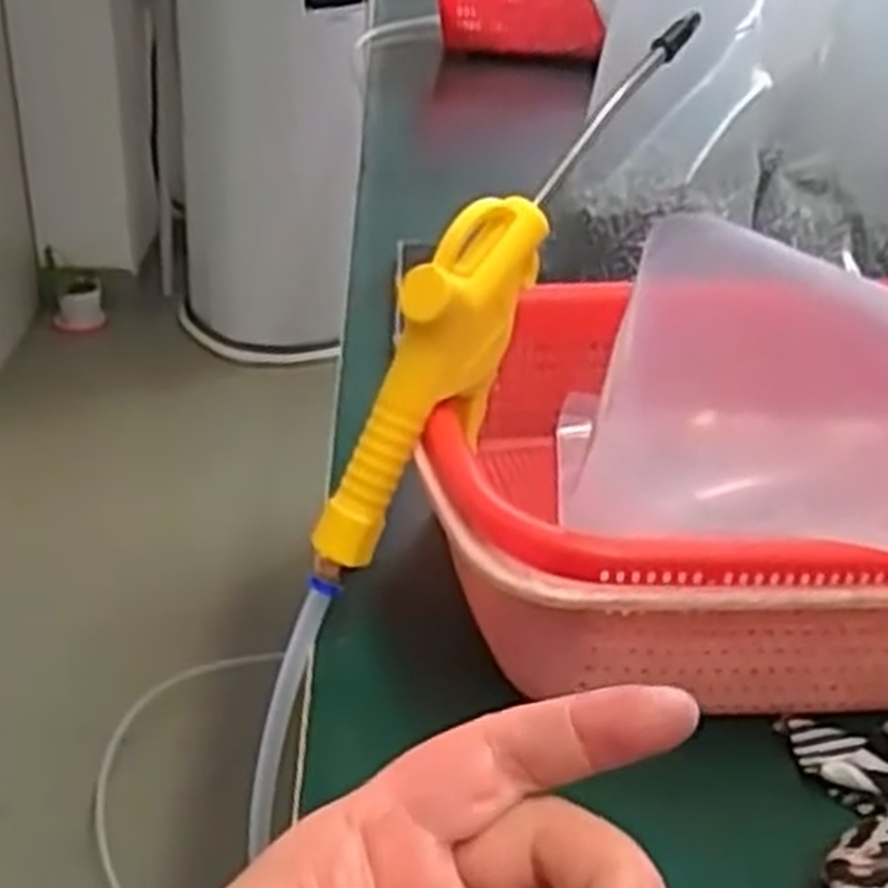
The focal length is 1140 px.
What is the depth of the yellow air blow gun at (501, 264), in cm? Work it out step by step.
Edges: (642, 58), (364, 567)
Actual span ≈ 20.0 cm
Apparent span = √((642 - 364)² + (567 - 58)²) = 580 px
Depth = focal length × actual span / apparent span = 1140 × 20.0 / 580 = 39.3 cm
